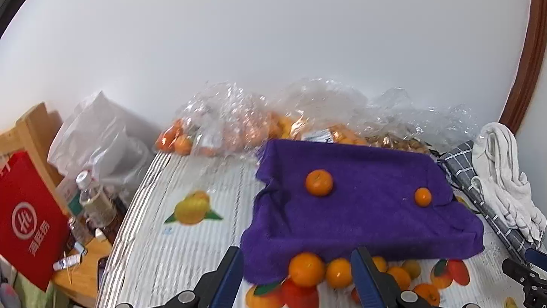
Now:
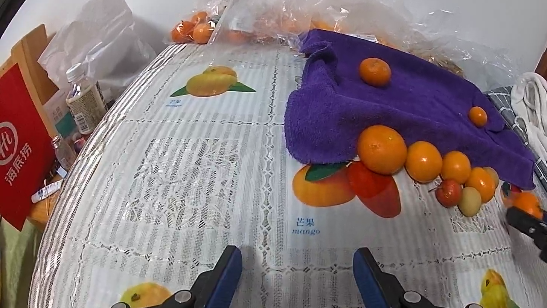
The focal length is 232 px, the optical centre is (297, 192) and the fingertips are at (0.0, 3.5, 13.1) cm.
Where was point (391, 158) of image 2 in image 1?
[309, 279]
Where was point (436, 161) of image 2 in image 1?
[348, 274]
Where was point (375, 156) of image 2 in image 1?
[297, 279]
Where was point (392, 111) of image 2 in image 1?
[313, 243]
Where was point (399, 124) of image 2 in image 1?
[320, 249]
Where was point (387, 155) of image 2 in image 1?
[306, 277]
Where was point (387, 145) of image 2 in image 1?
[305, 271]
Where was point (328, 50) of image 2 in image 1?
[271, 186]
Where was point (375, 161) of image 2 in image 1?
[299, 281]
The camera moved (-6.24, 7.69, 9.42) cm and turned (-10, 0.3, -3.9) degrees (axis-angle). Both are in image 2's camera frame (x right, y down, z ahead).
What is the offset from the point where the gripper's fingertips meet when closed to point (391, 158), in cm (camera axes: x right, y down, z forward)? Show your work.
Match in image 1: (309, 279)
Lens distortion: too large to triangulate
Depth ≈ 15.8 cm
Right of the camera ≈ 6.8 cm
Down from the camera ≈ -2.5 cm
Offset = (right, down, depth) - fingertips = (6.8, -2.5, 15.8) - (0.0, 3.5, 13.1) = (6.8, -6.0, 2.7) cm
Between the fingers? no
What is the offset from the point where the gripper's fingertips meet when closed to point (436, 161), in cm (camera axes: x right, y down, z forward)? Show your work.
Match in image 1: (348, 274)
Lens distortion: too large to triangulate
Depth ≈ 16.2 cm
Right of the camera ≈ 11.2 cm
Down from the camera ≈ -2.5 cm
Offset = (right, down, depth) - fingertips = (11.2, -2.5, 16.2) - (0.0, 3.5, 13.1) = (11.2, -6.0, 3.1) cm
Between the fingers? no
